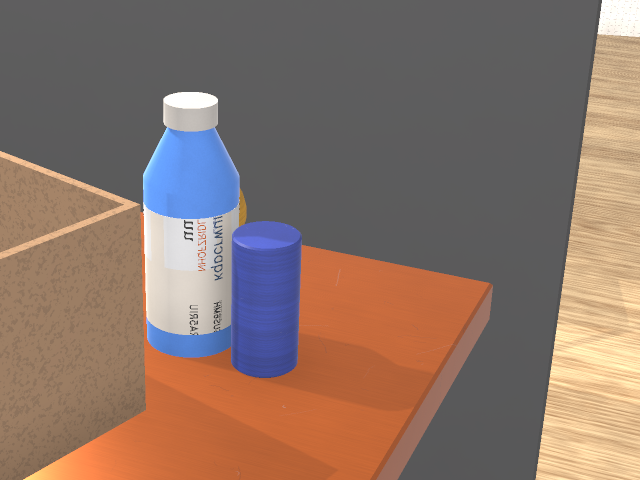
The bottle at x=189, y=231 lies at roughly 65.2 centimetres from the camera.
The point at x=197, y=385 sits 65.8 centimetres from the camera.
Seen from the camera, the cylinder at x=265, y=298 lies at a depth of 64.6 centimetres.
